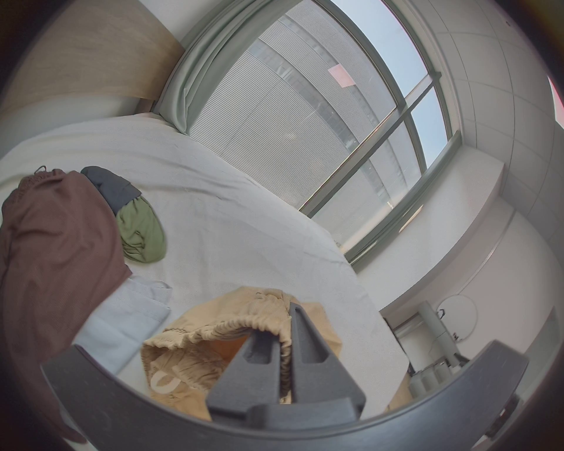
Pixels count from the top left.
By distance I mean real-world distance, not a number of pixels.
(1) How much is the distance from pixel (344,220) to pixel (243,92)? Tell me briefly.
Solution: About 162.6 centimeters.
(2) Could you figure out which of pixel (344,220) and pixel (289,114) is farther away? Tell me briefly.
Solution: Pixel (344,220) is further away.
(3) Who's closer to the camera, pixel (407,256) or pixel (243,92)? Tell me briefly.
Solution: It's pixel (243,92).
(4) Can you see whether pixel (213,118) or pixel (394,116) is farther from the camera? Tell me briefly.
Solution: pixel (394,116)
